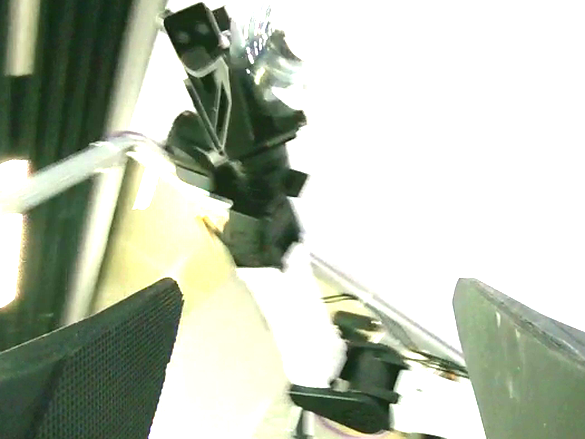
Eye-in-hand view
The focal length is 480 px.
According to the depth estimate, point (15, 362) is 82mm from the camera.
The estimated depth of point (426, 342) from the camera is 863mm.
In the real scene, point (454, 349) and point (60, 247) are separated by 3210mm, point to point.
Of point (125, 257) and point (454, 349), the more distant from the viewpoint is point (125, 257).
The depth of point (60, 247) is 3453mm.
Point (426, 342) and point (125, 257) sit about 3256mm from each other.
